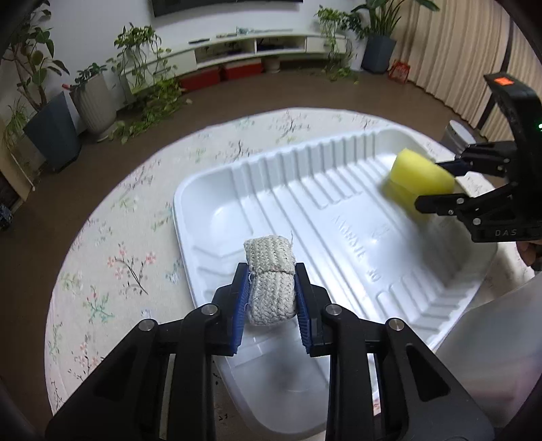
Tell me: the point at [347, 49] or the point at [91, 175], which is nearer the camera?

It's the point at [91, 175].

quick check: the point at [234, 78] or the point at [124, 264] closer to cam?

The point at [124, 264].

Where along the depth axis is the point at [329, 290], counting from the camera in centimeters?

Maybe 13.8 centimetres.

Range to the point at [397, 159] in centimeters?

About 17.1 centimetres from the camera.

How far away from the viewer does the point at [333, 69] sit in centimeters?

Maybe 165.1 centimetres.

